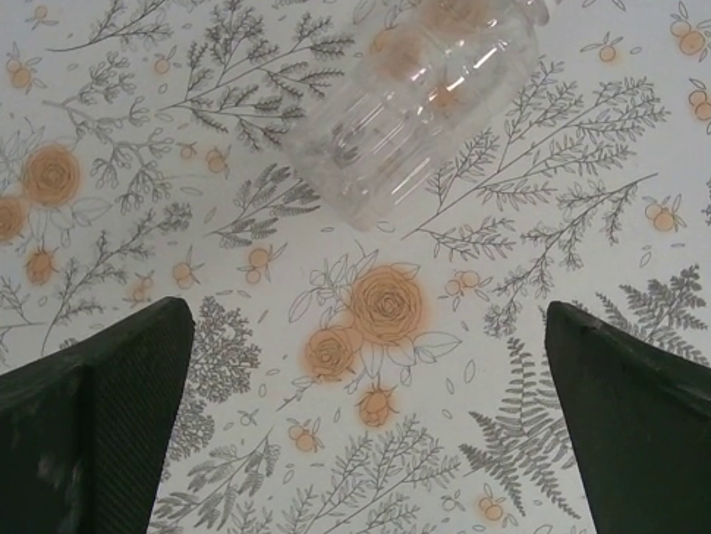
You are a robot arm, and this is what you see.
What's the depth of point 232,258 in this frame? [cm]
33.5 cm.
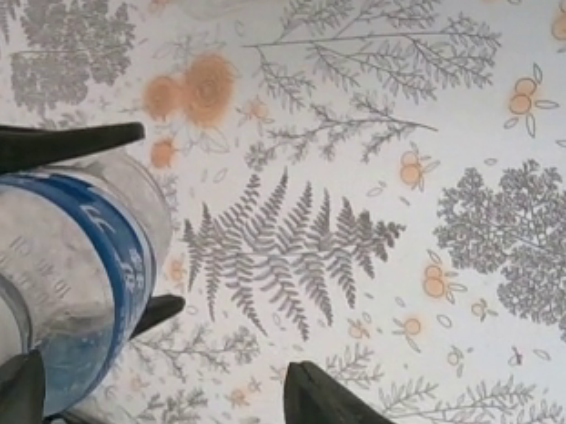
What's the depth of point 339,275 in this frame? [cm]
41.4 cm.
